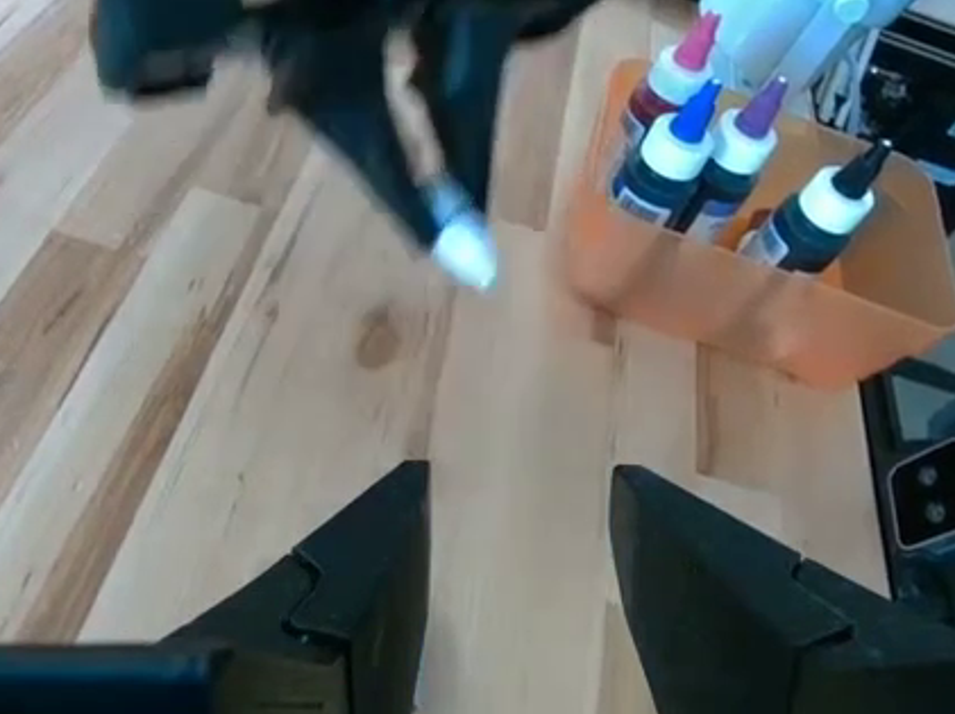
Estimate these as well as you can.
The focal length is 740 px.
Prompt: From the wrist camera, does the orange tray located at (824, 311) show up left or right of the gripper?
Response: Right, judging by the image.

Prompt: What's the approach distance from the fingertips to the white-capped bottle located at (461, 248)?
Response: The white-capped bottle located at (461, 248) is 16.0 centimeters ahead.

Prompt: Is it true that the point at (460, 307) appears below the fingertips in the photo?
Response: No.

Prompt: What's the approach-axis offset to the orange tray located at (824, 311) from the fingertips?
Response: Roughly 23.1 centimeters ahead of the tips.

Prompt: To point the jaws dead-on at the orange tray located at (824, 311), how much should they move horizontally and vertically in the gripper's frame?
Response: In the tool frame, pointing the fingers straight at the orange tray located at (824, 311) calls for a shift of 15.4 centimeters to the right and 3.2 centimeters down.

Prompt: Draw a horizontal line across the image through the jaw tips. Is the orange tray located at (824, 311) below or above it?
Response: In the image, the orange tray located at (824, 311) is above the jaw tips.

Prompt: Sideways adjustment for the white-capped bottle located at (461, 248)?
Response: I'd say 1.2 centimeters to the left.

